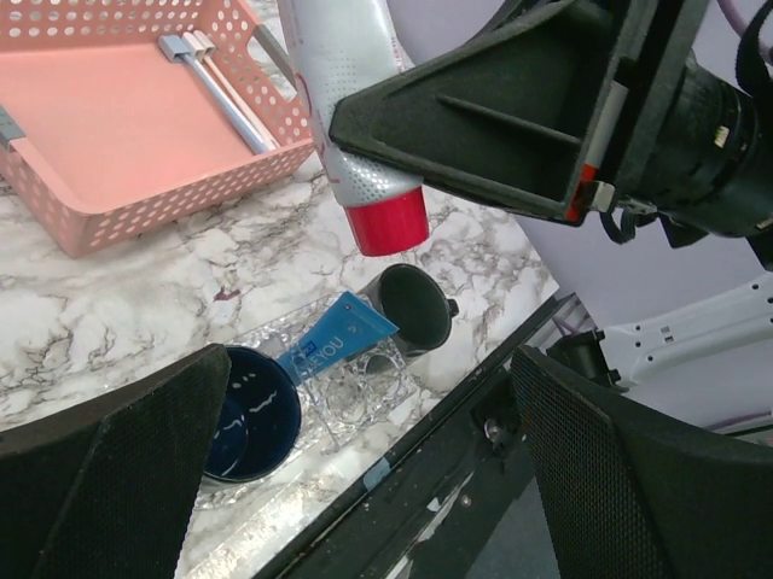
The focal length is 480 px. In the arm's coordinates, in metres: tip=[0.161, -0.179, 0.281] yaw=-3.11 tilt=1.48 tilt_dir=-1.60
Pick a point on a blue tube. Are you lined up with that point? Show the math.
Blue tube: at (350, 326)
Where the gripper would land, going straight down: (147, 492)
Offset right in the picture ~ 0.075 m
Offset up in the picture ~ 0.099 m
Picture right, in the arm's axes = (cos(yaw), sin(yaw)) = (cos(-3.11), sin(-3.11)) = (-1.000, -0.032)
Picture up, in the arm's axes = (-sin(yaw), cos(yaw)) = (0.032, -1.000)
Move = offset right * picture right + offset up * picture up = 0.075 * (-1.000, -0.032) + 0.099 * (0.032, -1.000) = (-0.072, -0.101) m
New position = tip + move = (0.161, -0.179) + (-0.072, -0.101) = (0.089, -0.280) m
Distance to move = sqrt((-0.072)**2 + (-0.101)**2) = 0.124 m
Lined up (within 0.02 m)? 0.124 >= 0.02, so no
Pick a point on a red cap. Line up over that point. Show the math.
Red cap: at (393, 226)
Where the gripper would land, going straight down: (147, 492)
Offset right in the picture ~ -0.004 m
Offset up in the picture ~ 0.040 m
Picture right, in the arm's axes = (cos(yaw), sin(yaw)) = (cos(-3.11), sin(-3.11)) = (-1.000, -0.032)
Picture up, in the arm's axes = (-sin(yaw), cos(yaw)) = (0.032, -1.000)
Move = offset right * picture right + offset up * picture up = -0.004 * (-1.000, -0.032) + 0.040 * (0.032, -1.000) = (0.005, -0.040) m
New position = tip + move = (0.161, -0.179) + (0.005, -0.040) = (0.166, -0.219) m
Distance to move = sqrt(0.005**2 + (-0.040)**2) = 0.040 m
Lined up to begin with (within 0.02 m)? 0.040 >= 0.02, so no
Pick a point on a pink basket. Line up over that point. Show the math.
Pink basket: at (127, 147)
Where the gripper would land, going straight down: (147, 492)
Offset right in the picture ~ -0.098 m
Offset up in the picture ~ 0.286 m
Picture right, in the arm's axes = (cos(yaw), sin(yaw)) = (cos(-3.11), sin(-3.11)) = (-1.000, -0.032)
Picture up, in the arm's axes = (-sin(yaw), cos(yaw)) = (0.032, -1.000)
Move = offset right * picture right + offset up * picture up = -0.098 * (-1.000, -0.032) + 0.286 * (0.032, -1.000) = (0.107, -0.283) m
New position = tip + move = (0.161, -0.179) + (0.107, -0.283) = (0.268, -0.462) m
Distance to move = sqrt(0.107**2 + (-0.283)**2) = 0.303 m
Lined up to begin with (within 0.02 m)? 0.303 >= 0.02, so no
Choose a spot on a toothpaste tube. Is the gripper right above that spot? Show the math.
Toothpaste tube: at (342, 41)
Where the gripper would land, going straight down: (147, 492)
Offset right in the picture ~ -0.043 m (as if seen from straight overhead; perspective puts the point's pixel right of the landing spot)
Offset up in the picture ~ 0.071 m
Picture right, in the arm's axes = (cos(yaw), sin(yaw)) = (cos(-3.11), sin(-3.11)) = (-1.000, -0.032)
Picture up, in the arm's axes = (-sin(yaw), cos(yaw)) = (0.032, -1.000)
Move = offset right * picture right + offset up * picture up = -0.043 * (-1.000, -0.032) + 0.071 * (0.032, -1.000) = (0.045, -0.070) m
New position = tip + move = (0.161, -0.179) + (0.045, -0.070) = (0.206, -0.249) m
Distance to move = sqrt(0.045**2 + (-0.070)**2) = 0.083 m
Lined up (within 0.02 m)? 0.083 >= 0.02, so no
